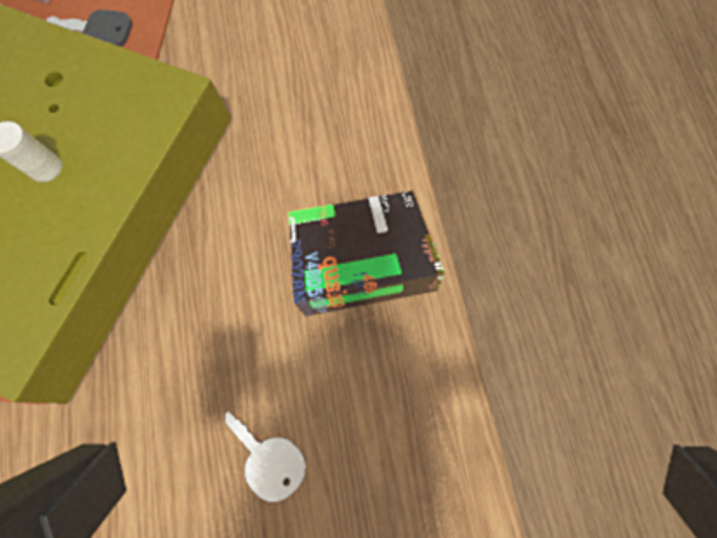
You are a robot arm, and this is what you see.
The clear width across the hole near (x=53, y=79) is 1.0 centimetres.
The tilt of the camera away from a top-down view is 19 degrees.
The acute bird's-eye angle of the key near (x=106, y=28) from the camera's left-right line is 9 degrees.
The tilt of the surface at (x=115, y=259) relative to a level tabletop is 90 degrees.
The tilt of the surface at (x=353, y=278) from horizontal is 27 degrees.
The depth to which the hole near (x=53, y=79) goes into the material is 0.6 centimetres.
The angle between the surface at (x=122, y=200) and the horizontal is 1 degree.
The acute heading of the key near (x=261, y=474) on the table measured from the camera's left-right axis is 46 degrees.
